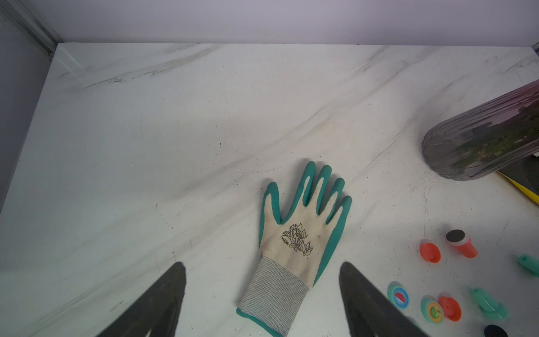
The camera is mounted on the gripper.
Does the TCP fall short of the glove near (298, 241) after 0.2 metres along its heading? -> no
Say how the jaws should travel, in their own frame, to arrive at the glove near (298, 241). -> 4.7 centimetres right, 12.3 centimetres down and 13.2 centimetres forward
